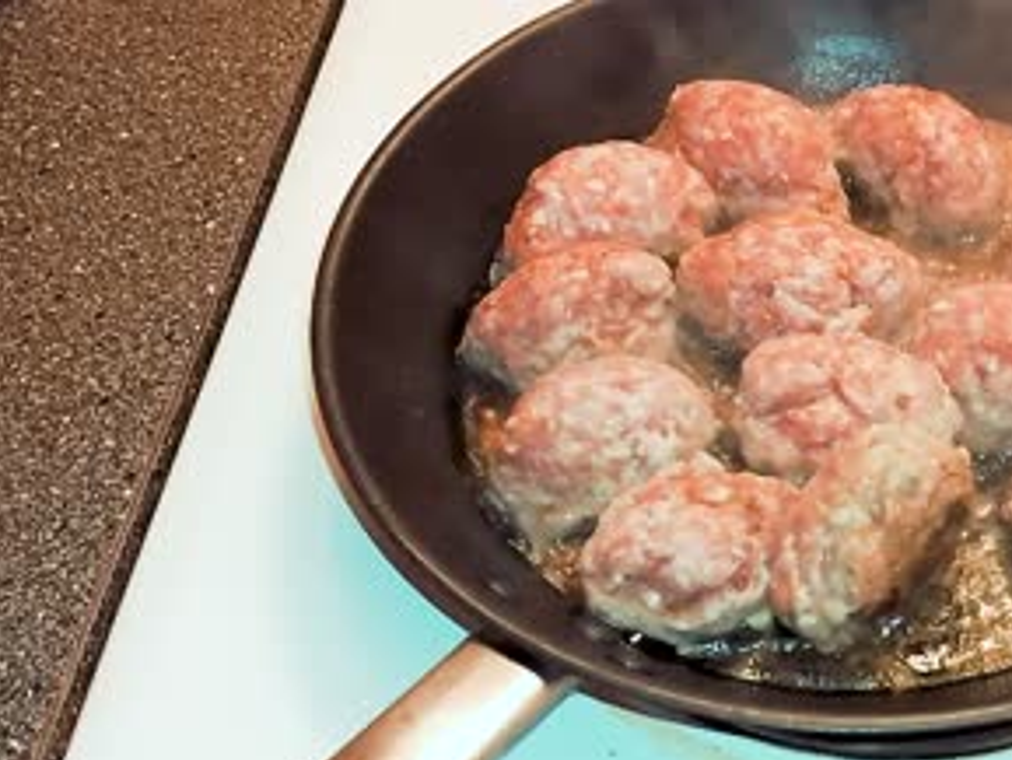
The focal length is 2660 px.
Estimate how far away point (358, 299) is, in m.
0.581
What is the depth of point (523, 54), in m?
0.636
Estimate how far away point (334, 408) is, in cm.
55.2
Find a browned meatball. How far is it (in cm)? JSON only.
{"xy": [796, 281], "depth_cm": 59.2}
